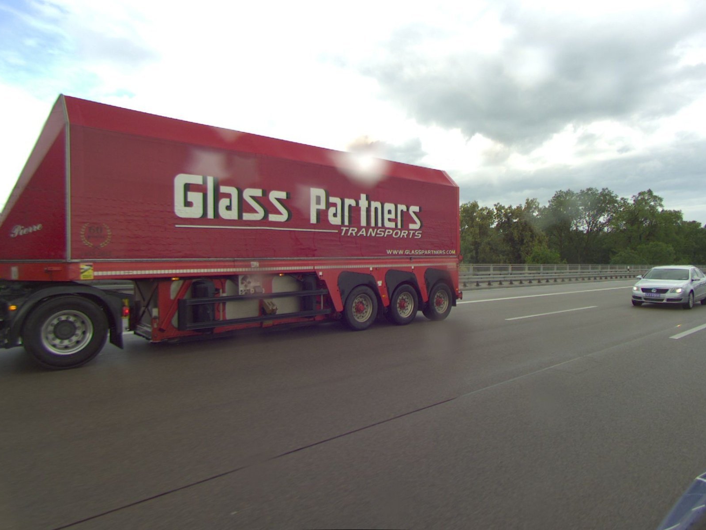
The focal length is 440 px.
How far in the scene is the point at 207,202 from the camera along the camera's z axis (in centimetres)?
743

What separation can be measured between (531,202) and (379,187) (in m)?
69.4

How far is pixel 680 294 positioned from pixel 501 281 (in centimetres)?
1379

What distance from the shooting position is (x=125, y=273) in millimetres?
6574

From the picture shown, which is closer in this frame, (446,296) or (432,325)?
(432,325)

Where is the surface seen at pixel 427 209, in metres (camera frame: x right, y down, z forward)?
(1.92, -1.37, 11.11)

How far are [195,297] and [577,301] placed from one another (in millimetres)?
14459

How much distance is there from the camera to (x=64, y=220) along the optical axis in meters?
6.60

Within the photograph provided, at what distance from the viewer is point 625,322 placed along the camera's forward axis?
10582 mm

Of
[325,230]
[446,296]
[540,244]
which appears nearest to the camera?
[325,230]

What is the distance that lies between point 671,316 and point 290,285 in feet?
35.2

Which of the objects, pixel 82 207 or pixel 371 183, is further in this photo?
pixel 371 183

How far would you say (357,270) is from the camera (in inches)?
375

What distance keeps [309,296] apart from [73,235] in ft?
14.4

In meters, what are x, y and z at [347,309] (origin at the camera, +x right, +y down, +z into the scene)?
(-0.12, 0.94, 9.61)

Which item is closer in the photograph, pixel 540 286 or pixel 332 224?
pixel 332 224

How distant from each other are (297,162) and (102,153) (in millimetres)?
3348

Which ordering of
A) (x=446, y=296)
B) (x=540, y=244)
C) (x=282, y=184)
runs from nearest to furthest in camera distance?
(x=282, y=184)
(x=446, y=296)
(x=540, y=244)

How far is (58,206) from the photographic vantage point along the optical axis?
664cm

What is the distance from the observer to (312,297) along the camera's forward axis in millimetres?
9353

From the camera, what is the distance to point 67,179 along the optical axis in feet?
20.3

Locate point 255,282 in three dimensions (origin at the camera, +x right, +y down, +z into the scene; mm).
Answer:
(-1867, 325, 8482)

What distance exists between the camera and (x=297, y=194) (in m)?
8.57
